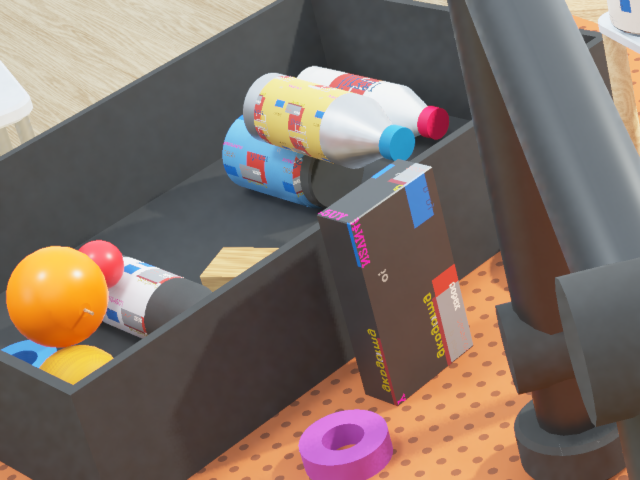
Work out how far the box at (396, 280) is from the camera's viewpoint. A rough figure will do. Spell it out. Four feet.
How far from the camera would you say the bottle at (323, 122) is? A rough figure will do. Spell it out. Five feet.
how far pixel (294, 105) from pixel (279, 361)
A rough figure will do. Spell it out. One foot.
